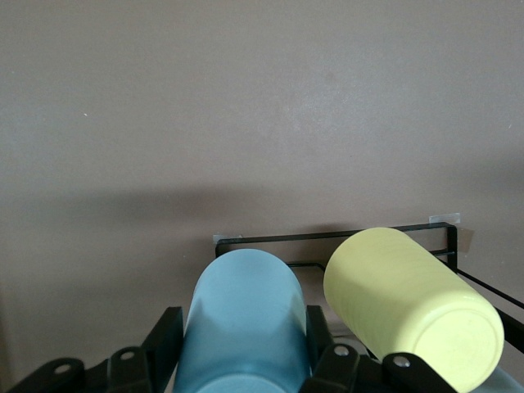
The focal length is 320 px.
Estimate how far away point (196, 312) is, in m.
0.151
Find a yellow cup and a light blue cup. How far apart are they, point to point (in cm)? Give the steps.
Yellow cup: at (394, 294), depth ≈ 16.0 cm
Light blue cup: at (244, 340), depth ≈ 12.0 cm
Offset in the image plane ≈ 7.3 cm
Depth offset = 16.0 − 12.0 = 4.0 cm
Total distance = √(offset in the image plane² + depth offset²) = √(7.3² + 4.0²) = 8.3 cm
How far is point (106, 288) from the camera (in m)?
0.305
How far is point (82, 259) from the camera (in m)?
0.300
